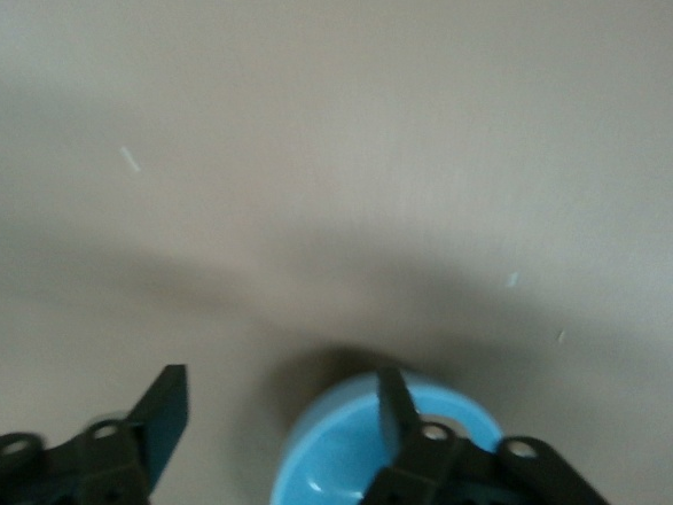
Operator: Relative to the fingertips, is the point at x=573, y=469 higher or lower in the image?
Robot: The point at x=573, y=469 is lower in the image.
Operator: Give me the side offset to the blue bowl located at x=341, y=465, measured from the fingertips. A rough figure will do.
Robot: Right 1 inch.
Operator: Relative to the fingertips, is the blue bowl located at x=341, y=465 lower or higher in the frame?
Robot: The blue bowl located at x=341, y=465 is lower in the frame.
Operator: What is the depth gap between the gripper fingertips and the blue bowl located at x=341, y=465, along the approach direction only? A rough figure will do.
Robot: Approximately 3 inches.
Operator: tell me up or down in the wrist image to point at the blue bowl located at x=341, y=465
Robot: Down.
